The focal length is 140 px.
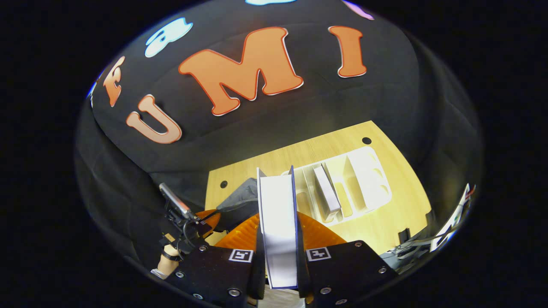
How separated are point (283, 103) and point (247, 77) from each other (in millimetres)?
200

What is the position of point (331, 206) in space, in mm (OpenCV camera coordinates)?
(143, 141, 307)

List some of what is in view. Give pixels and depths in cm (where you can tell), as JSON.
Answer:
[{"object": "book", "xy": [278, 223], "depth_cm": 10.8}, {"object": "bench", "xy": [385, 226]}]

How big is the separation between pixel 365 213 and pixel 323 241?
20.19 inches

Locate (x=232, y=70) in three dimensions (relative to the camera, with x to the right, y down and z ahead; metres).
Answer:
(-0.137, -0.323, 0.345)

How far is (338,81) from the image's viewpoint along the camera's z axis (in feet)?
1.46

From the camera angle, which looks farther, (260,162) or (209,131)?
(260,162)

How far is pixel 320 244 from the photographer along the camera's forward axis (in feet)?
0.24

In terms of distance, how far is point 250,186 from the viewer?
656 millimetres

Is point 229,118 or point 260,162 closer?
point 229,118

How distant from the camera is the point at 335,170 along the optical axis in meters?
0.51

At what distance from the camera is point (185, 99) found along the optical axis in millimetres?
394

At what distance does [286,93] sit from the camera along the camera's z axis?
1.559 feet

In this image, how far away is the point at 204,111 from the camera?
471 mm

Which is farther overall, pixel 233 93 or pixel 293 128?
pixel 293 128

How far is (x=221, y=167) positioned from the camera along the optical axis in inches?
35.14

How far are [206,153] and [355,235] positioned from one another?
0.86m

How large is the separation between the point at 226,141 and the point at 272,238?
0.64 metres
